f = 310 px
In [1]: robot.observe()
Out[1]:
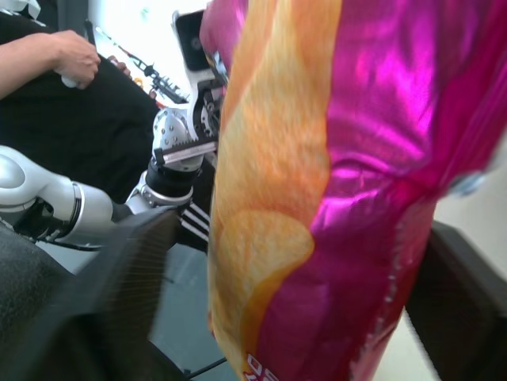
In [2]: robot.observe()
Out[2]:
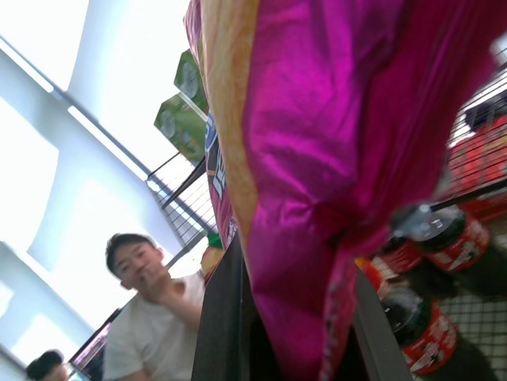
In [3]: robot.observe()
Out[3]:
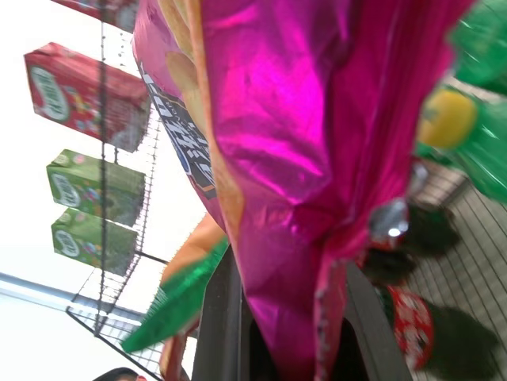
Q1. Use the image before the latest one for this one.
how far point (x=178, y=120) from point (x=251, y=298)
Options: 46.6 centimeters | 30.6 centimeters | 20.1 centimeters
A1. 46.6 centimeters

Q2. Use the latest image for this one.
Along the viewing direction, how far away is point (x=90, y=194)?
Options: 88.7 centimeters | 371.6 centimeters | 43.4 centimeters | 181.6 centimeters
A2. 43.4 centimeters

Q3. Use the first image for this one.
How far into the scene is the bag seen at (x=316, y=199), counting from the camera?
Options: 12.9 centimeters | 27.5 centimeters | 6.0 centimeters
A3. 6.0 centimeters

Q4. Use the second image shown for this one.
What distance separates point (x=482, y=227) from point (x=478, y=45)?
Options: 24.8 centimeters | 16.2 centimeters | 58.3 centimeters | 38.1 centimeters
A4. 38.1 centimeters

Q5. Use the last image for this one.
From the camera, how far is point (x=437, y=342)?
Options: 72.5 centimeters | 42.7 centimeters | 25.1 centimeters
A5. 25.1 centimeters

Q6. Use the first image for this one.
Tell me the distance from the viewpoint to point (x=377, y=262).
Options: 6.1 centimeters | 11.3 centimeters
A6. 6.1 centimeters

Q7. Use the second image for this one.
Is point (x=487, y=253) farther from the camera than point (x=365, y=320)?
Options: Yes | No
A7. Yes

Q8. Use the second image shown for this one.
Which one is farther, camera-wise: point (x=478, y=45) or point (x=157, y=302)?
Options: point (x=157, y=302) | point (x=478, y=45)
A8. point (x=157, y=302)

